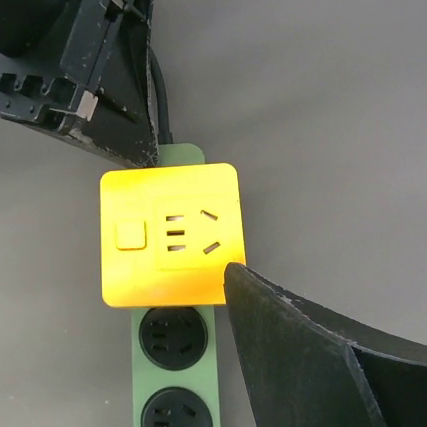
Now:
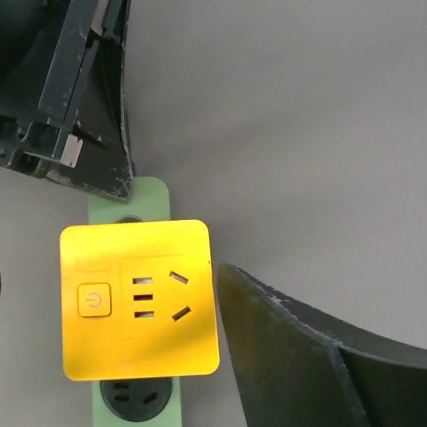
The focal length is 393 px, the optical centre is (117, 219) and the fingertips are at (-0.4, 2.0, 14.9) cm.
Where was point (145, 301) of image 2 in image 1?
[177, 236]
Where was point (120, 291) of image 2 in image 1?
[154, 227]
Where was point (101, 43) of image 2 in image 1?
[125, 17]
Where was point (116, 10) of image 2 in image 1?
out of view
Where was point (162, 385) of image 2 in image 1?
[197, 336]
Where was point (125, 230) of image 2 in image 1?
[159, 173]
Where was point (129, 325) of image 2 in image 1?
[162, 257]
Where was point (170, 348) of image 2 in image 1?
[201, 279]
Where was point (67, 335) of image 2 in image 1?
[105, 265]
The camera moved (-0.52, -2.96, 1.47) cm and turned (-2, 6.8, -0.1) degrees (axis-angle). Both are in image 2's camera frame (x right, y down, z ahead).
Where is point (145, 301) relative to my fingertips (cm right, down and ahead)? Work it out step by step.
Match in image 1: (177, 236)
Lens distortion: small
Without the rotation = (177, 236) rotated by (2, -6.8, 0.1) degrees = (130, 222)
Parallax in y = 222 - 301 = -79 px
Pixels from centre = 222 - 219 = 3 px
Depth = (focal length * move down - pixels from centre * move ahead) / parallax = (393 * (-2.96) - 3 * 1.47) / (-79) = (-1163.28 - 4.41) / (-79) = -1167.69 / (-79) = 14.8 cm
Right of the camera = (x - centre x) * depth / focal length = (145 - 117) * 14.8 / 393 = 1.1 cm
Down from the camera = (y - centre y) * depth / focal length = (301 - 219) * 14.8 / 393 = 3.1 cm
From the fingertips = (right, down, depth) - fingertips = (1.1, 3.1, 14.8) - (-0.4, 2.0, 14.9) = (1.5, 1.1, -0.1) cm
Between the fingers? yes
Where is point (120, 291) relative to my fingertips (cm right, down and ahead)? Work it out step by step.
Match in image 1: (154, 227)
Lens distortion: small
Without the rotation = (154, 227) rotated by (2, -6.8, 0.1) degrees = (107, 213)
Parallax in y = 213 - 291 = -78 px
Pixels from centre = 213 - 219 = -6 px
Depth = (focal length * move down - pixels from centre * move ahead) / parallax = (393 * (-2.96) - (-6) * 1.47) / (-78) = (-1163.28 - (-8.82)) / (-78) = -1154.46 / (-78) = 14.8 cm
Right of the camera = (x - centre x) * depth / focal length = (120 - 117) * 14.8 / 393 = 0.1 cm
Down from the camera = (y - centre y) * depth / focal length = (291 - 219) * 14.8 / 393 = 2.7 cm
From the fingertips = (right, down, depth) - fingertips = (0.1, 2.7, 14.8) - (-0.4, 2.0, 14.9) = (0.5, 0.7, -0.1) cm
Between the fingers? yes
